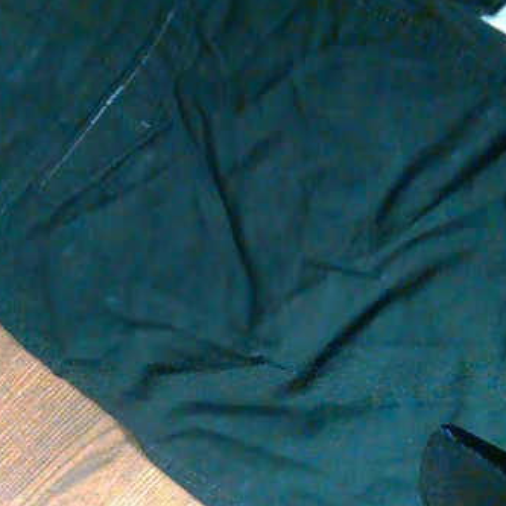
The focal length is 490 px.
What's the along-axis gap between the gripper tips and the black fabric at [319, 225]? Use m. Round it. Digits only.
0.21
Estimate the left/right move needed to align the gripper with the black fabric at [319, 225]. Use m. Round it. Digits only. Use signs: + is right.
0.08
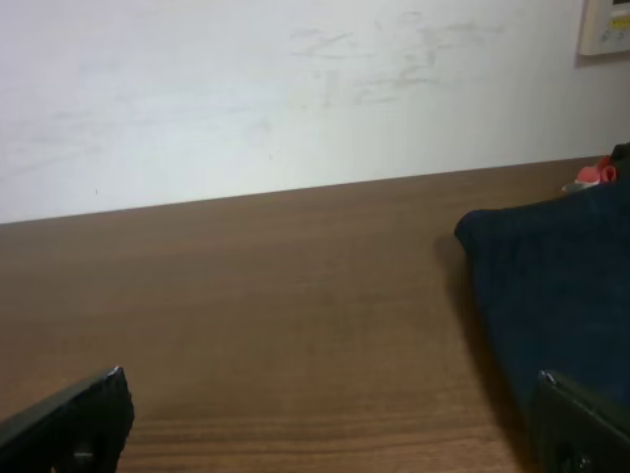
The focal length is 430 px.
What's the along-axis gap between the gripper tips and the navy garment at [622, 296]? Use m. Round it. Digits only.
0.22
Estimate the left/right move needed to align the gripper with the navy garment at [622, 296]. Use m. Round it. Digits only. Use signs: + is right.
0.24
